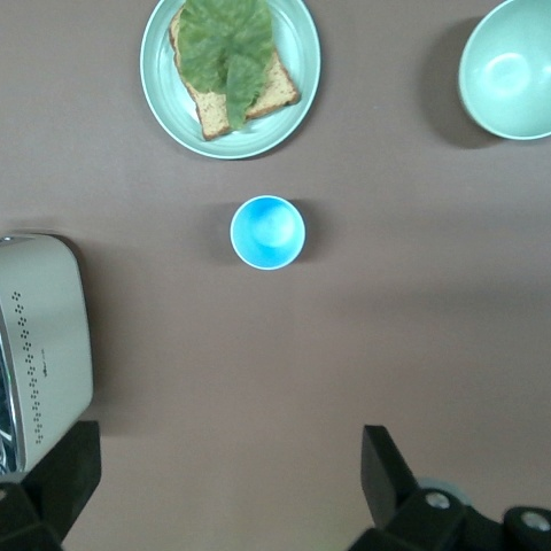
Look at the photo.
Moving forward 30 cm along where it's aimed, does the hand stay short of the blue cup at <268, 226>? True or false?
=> True
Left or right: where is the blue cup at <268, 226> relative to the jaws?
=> right
